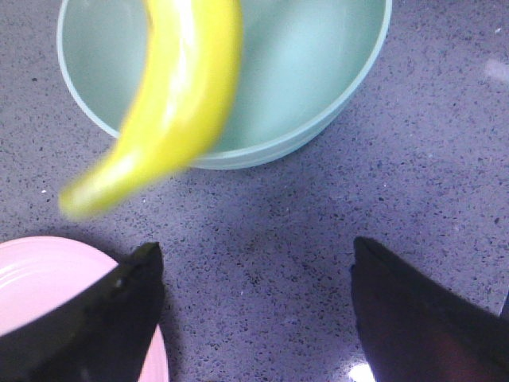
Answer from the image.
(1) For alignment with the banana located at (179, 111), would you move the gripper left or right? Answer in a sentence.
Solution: Relative to the gripper, the banana located at (179, 111) is on the left.
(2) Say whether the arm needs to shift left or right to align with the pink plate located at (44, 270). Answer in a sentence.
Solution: For alignment with the pink plate, the direction of travel is left.
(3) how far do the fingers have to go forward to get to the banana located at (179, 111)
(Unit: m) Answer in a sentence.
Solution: The forward distance from the fingertips along the tool axis to the banana located at (179, 111) is 0.056 m.
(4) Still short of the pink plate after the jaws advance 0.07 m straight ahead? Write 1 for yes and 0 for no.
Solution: 1
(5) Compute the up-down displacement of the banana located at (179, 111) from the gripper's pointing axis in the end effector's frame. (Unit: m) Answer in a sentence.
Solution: The vertical component of the banana located at (179, 111)'s offset from the gripper axis, in the wrist image, is 0.041 m up.
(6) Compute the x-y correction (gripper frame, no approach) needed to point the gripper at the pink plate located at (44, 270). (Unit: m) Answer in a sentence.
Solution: To line the gripper up with the pink plate located at (44, 270) in its own frame, it should move 0.143 m left and 0.085 m down.
